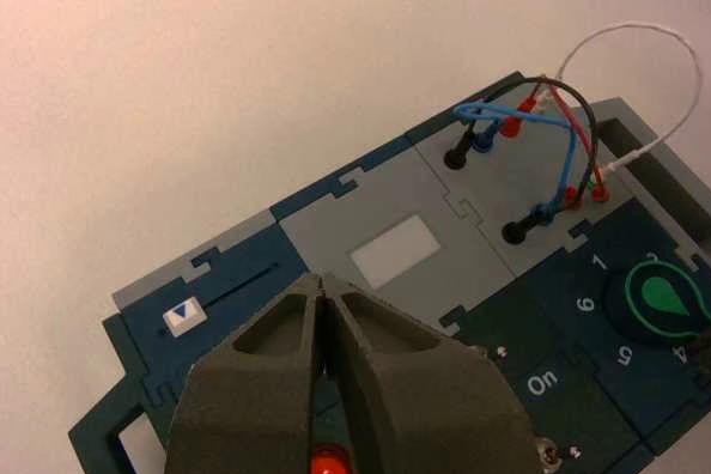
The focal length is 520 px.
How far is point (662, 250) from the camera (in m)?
0.303
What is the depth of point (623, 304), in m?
0.273
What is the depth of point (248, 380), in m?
0.080
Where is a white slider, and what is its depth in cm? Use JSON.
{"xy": [184, 316], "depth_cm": 26.9}
